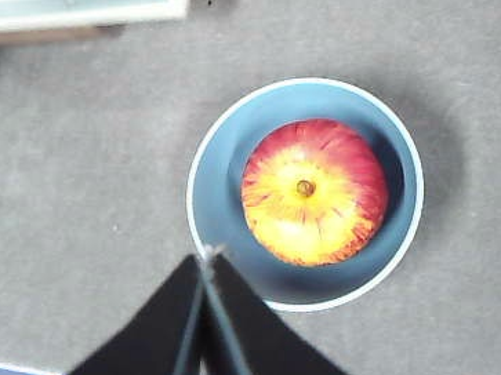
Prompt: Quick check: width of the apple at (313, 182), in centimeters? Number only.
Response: 6.9

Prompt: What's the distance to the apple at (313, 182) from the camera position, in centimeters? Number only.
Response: 30.2

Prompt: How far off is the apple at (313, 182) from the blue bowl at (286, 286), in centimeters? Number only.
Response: 5.9

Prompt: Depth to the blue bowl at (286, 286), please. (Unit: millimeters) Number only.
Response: 321

